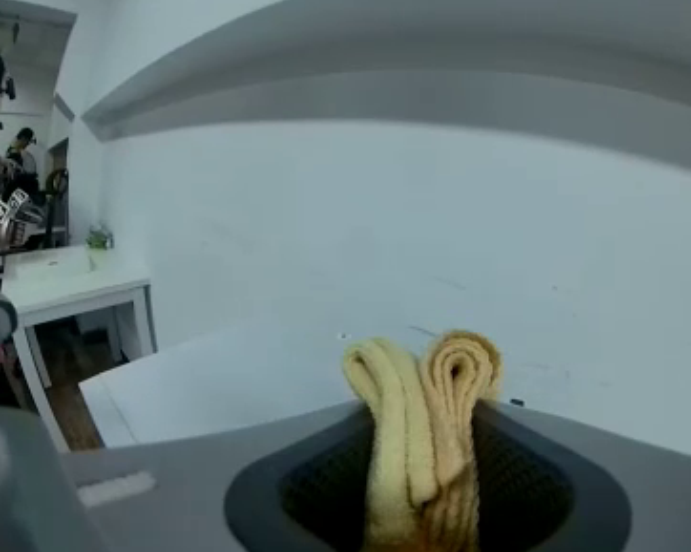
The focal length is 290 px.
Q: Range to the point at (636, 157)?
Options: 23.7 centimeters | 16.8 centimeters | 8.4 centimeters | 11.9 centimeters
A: 23.7 centimeters
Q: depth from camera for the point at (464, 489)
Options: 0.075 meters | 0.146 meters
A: 0.075 meters
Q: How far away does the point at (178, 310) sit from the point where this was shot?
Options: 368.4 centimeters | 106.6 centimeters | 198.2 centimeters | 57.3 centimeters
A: 106.6 centimeters
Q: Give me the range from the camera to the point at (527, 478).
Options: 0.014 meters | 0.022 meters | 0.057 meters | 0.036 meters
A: 0.057 meters
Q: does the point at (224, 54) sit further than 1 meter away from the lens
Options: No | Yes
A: No
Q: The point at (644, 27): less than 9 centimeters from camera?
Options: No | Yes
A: No
